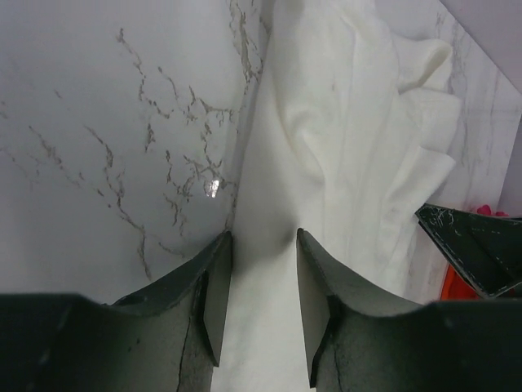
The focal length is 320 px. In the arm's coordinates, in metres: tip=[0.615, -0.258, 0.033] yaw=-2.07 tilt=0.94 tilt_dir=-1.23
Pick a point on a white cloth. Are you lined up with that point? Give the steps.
White cloth: pixel (354, 126)
Going straight down, the gripper lands at: (250, 232)
Gap right in the picture ≈ 0.072 m
Gap up in the picture ≈ 0.050 m
Picture right, in the arm's axes = (cos(yaw), sin(yaw)) = (cos(-2.07), sin(-2.07)) = (-0.479, -0.878)
Picture up, in the arm's axes = (-sin(yaw), cos(yaw)) = (0.878, -0.479)
Move = gap right × picture right + gap up × picture up = 0.072 × (-0.479, -0.878) + 0.050 × (0.878, -0.479) = (0.009, -0.087) m
New position = tip + move = (0.615, -0.258) + (0.009, -0.087) = (0.624, -0.345) m
Length of the move = √(0.009² + (-0.087)²) = 0.087 m
Lined up (within 0.02 m)? 0.087 ≥ 0.02, so no
